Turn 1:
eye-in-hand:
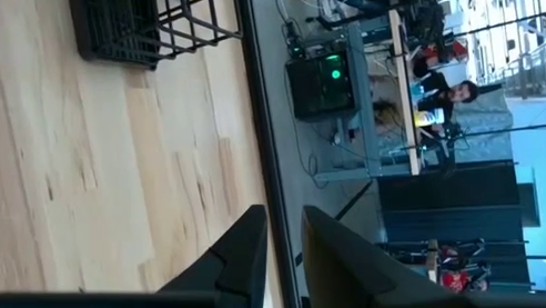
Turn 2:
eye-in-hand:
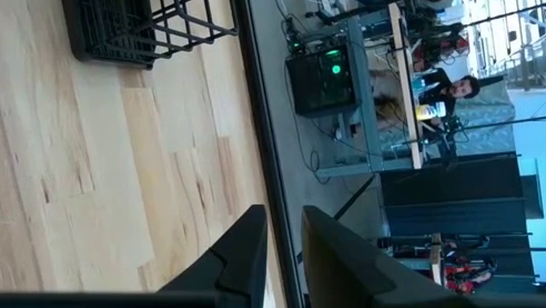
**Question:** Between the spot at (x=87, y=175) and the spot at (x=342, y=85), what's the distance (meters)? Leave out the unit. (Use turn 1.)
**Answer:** 2.81

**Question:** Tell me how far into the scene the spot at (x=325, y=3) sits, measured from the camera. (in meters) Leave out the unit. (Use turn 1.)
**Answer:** 3.59

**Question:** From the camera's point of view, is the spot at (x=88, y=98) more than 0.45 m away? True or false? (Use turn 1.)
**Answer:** false

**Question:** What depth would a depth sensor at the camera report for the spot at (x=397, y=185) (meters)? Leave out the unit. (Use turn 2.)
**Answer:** 5.04

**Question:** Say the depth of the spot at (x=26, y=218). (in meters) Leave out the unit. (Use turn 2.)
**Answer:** 0.21

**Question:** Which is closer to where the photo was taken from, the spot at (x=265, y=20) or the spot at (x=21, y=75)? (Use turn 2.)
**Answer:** spot at (x=21, y=75)

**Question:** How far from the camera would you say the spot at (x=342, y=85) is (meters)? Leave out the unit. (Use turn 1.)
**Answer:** 2.93

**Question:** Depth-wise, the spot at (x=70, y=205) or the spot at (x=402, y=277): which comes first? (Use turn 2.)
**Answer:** spot at (x=402, y=277)

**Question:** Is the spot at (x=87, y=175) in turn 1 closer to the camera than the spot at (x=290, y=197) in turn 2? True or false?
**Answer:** true

